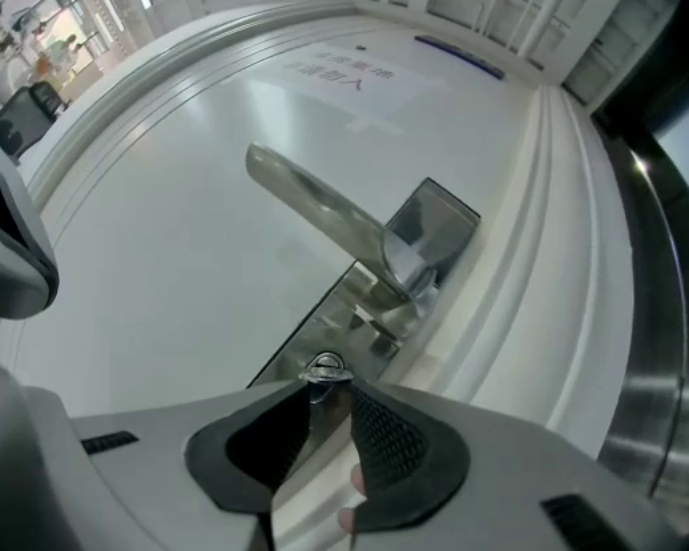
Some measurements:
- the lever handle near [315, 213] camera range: 104 mm
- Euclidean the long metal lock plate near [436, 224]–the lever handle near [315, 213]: 121 mm
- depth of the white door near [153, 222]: 168 mm
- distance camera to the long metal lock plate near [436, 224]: 173 mm
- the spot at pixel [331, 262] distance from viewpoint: 163 mm
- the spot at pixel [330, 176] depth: 189 mm
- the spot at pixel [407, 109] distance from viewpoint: 231 mm
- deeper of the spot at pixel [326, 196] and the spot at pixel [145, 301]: the spot at pixel [145, 301]
